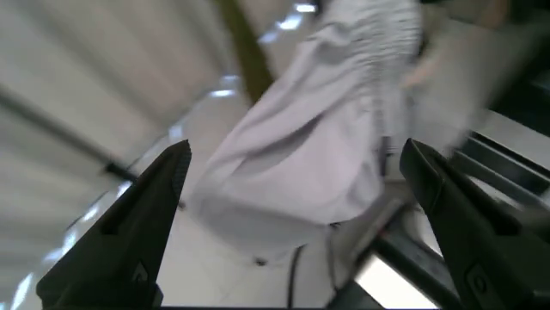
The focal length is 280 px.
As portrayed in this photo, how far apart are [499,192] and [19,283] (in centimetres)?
202.7

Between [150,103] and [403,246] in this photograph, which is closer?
[403,246]

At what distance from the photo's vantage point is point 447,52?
136.1cm

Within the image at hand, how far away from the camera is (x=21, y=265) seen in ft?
4.501

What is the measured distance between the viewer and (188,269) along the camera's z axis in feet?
4.182

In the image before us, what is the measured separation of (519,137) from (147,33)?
1345mm

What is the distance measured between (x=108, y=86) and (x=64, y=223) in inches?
31.63

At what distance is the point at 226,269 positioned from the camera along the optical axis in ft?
4.018

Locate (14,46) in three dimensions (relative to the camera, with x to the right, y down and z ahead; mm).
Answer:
(-892, -381, 952)

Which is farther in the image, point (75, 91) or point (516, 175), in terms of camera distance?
point (75, 91)

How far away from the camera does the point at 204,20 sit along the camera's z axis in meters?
1.365

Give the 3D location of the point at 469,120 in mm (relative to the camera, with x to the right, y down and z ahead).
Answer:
(847, -154, 1191)

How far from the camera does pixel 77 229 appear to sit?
4.982ft

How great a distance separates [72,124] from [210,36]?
779mm

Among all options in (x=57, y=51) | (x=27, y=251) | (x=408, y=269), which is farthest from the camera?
(x=27, y=251)

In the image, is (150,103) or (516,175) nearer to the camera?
(516,175)

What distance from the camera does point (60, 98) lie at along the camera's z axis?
115.0cm

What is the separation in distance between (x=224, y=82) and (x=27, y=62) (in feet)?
3.036

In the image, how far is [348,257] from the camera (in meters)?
0.880

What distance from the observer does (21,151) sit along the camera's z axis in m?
1.123

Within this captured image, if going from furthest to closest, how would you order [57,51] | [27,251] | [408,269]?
1. [27,251]
2. [57,51]
3. [408,269]

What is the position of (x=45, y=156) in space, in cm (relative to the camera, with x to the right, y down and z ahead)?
(-97.2, -0.2, 118.1)

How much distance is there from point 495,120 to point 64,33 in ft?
4.351
